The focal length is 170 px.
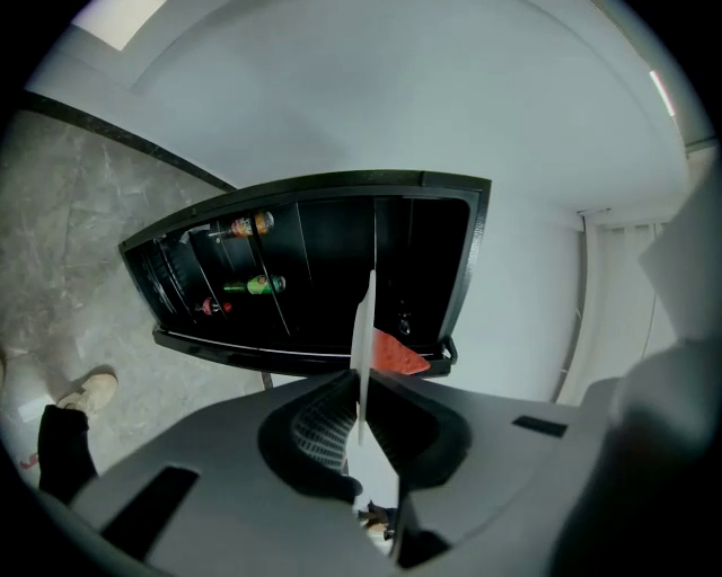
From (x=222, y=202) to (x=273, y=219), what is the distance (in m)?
0.250

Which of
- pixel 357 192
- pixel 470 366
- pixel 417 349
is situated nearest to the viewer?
pixel 357 192

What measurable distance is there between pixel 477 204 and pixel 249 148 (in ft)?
2.752

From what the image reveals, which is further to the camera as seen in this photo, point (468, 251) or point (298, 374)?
point (298, 374)

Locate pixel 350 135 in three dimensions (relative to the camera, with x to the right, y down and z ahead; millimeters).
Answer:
(-39, -578, 518)

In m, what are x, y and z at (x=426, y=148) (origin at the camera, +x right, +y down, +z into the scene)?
(0.274, -0.579, 0.561)

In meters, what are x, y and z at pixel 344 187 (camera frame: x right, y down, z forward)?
(-0.021, -0.135, 0.209)

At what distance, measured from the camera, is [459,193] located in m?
0.201

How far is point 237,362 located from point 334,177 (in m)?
0.497

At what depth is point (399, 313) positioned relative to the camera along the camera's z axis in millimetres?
407

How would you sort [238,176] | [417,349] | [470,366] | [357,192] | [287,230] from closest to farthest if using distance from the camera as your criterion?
[357,192], [417,349], [287,230], [238,176], [470,366]

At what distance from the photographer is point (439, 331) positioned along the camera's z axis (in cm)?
34.9

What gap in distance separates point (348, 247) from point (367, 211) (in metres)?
0.127

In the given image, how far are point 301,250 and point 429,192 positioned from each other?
41.6cm

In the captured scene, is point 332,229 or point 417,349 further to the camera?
point 332,229

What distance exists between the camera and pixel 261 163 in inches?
25.10

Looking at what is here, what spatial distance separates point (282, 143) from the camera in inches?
20.72

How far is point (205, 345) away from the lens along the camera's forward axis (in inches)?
15.87

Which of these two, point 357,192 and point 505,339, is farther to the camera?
point 505,339

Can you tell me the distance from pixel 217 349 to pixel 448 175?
2.197ft

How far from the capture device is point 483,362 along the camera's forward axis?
3.007 feet

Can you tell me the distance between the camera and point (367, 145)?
57.8 cm

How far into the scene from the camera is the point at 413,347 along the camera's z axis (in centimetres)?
36.5
